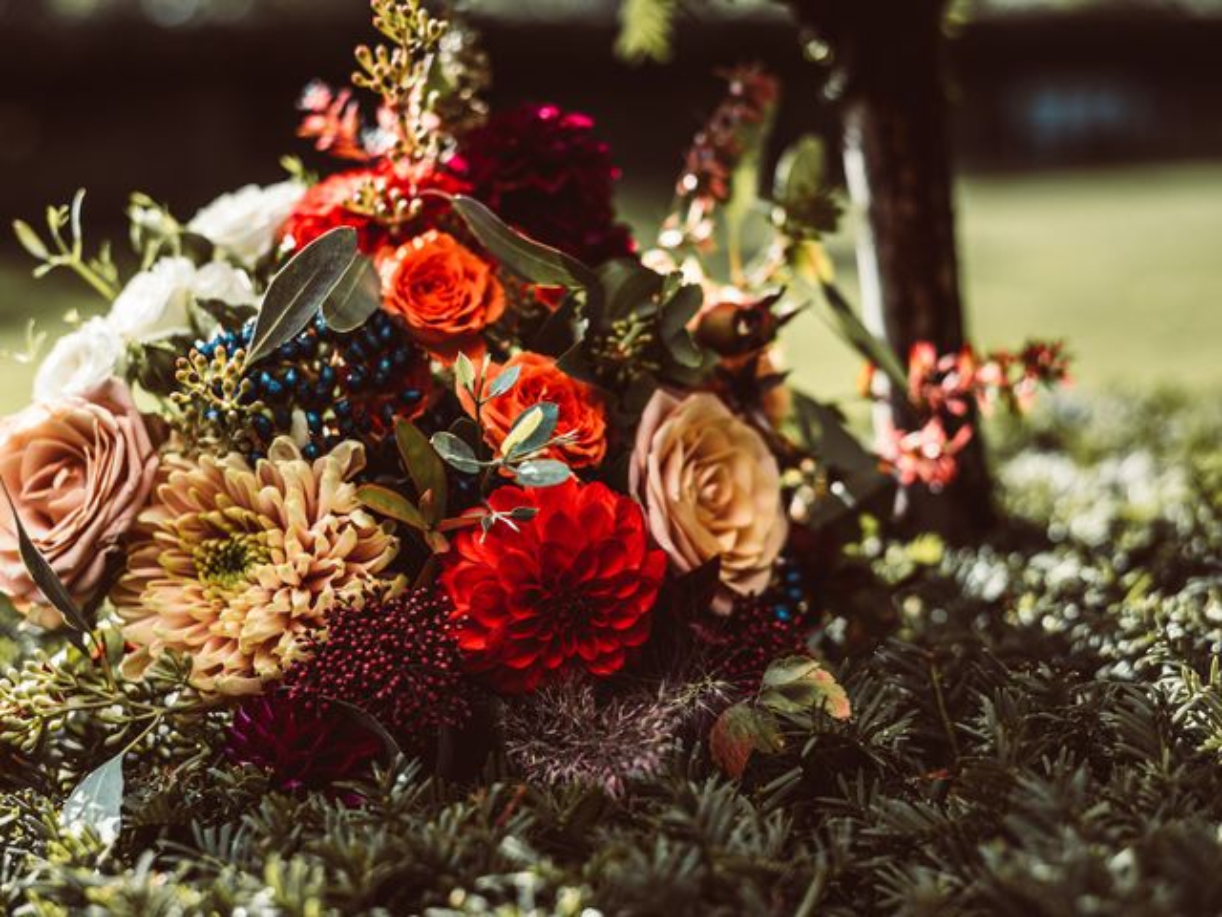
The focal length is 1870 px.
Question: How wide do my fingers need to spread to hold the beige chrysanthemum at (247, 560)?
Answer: 105 mm or so.

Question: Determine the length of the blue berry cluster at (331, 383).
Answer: 80 mm or so.

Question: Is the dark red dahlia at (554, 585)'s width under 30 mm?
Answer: no

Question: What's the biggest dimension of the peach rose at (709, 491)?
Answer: I make the peach rose at (709, 491) about 81 mm.

